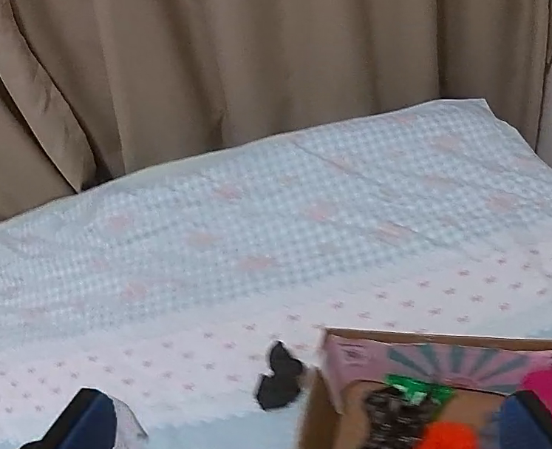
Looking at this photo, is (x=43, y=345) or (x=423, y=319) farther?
(x=43, y=345)

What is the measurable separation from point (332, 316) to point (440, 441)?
225 mm

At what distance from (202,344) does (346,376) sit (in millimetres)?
197

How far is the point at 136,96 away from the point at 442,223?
0.583 m

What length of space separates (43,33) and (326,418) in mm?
810

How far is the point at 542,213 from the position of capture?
1.970 feet

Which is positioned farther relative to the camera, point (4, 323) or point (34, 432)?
point (4, 323)

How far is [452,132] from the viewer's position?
0.744 meters

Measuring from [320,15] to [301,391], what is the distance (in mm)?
645

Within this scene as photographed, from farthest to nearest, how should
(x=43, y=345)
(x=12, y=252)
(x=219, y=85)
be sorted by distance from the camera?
(x=219, y=85)
(x=12, y=252)
(x=43, y=345)

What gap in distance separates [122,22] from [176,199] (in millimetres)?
330

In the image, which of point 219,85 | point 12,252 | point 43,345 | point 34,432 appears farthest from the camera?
point 219,85

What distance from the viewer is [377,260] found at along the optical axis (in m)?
0.603

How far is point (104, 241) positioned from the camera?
28.45 inches

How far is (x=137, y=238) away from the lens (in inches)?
28.03

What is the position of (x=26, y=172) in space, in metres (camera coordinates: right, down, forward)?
(-0.529, -0.118, 0.857)

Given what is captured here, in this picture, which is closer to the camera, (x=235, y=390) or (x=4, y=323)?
(x=235, y=390)

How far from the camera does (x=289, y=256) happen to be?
635 millimetres

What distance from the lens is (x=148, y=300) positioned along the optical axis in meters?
0.626

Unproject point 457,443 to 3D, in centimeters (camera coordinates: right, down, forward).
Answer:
(16.2, 19.5, 35.1)

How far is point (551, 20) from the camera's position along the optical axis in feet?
2.370

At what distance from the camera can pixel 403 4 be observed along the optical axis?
77.2cm

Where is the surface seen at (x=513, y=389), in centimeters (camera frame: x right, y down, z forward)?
(24.6, 16.8, 40.3)
